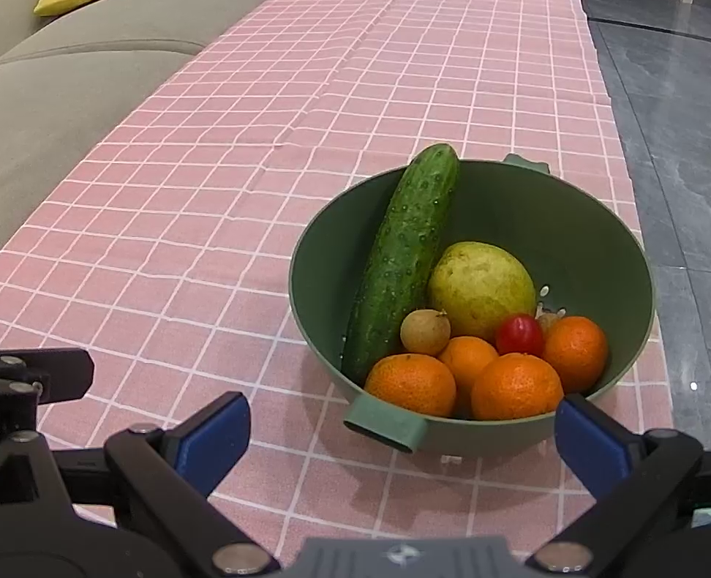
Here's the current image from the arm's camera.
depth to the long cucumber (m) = 0.309
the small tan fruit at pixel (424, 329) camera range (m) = 0.290
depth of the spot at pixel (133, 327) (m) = 0.381
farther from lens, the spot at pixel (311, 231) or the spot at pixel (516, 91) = spot at pixel (516, 91)
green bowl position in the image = (602, 246)
